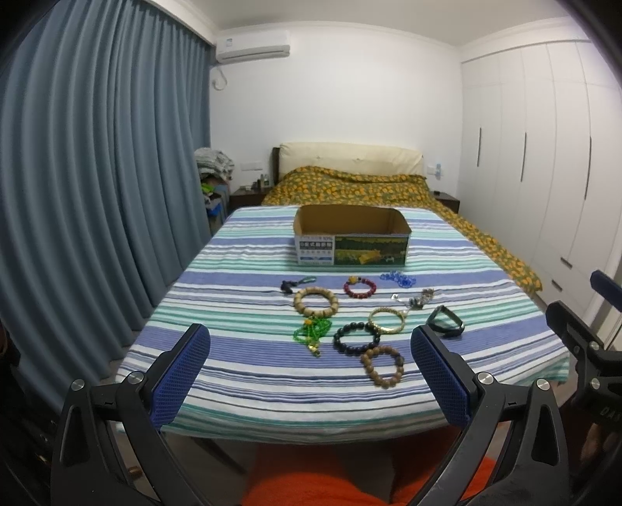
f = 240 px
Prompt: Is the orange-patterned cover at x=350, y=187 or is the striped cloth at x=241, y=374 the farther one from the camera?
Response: The orange-patterned cover is the more distant one.

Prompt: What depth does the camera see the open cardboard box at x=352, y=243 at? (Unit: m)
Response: About 0.55 m.

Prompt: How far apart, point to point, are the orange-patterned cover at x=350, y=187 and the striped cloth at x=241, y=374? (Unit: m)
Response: They're about 2.25 m apart.

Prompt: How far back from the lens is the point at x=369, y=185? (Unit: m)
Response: The camera is 2.35 m from the point at x=369, y=185.

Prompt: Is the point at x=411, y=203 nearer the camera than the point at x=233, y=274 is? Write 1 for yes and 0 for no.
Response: 0

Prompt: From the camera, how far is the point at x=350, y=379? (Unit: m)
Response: It's roughly 0.30 m from the lens.

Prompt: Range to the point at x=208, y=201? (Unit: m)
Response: I'd say 2.15 m.

